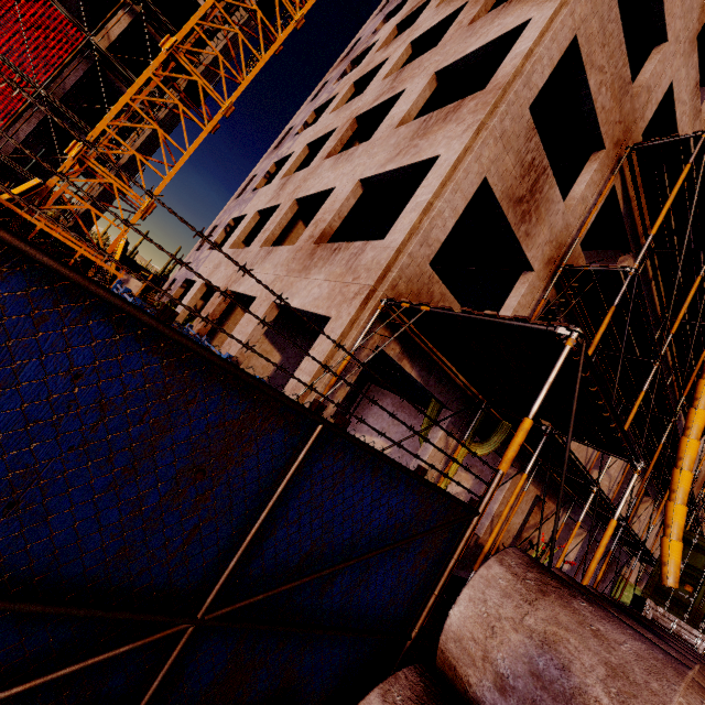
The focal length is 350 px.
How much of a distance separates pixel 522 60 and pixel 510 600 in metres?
9.08

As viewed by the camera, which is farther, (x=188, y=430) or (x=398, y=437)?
(x=398, y=437)

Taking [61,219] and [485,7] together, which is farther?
[61,219]

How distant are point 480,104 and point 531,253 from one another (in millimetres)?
3377

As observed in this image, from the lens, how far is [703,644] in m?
8.46

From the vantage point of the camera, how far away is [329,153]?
13.0 metres

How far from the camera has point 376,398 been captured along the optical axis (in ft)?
53.2

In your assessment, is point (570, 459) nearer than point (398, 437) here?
Yes

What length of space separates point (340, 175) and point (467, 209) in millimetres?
4047

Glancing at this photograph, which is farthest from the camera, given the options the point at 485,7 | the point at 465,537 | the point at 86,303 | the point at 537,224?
the point at 485,7

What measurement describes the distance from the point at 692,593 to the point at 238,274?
17.4 metres

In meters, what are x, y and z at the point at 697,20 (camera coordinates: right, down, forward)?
(10.27, -9.88, 10.48)

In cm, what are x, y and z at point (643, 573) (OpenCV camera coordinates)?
(1953, 1480, 2362)

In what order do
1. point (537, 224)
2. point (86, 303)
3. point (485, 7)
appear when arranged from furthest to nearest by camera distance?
point (485, 7), point (537, 224), point (86, 303)

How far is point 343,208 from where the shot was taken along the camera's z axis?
9.32 m

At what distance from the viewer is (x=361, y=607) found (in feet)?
8.21

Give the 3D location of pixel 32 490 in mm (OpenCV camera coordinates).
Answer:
(-1169, 505, 1288)

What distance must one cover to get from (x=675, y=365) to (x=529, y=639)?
772 inches

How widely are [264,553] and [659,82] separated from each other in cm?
1503

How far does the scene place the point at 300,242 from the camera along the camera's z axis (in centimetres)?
972

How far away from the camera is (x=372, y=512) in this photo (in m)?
2.35

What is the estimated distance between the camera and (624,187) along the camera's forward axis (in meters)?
10.2

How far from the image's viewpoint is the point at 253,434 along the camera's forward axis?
174 cm
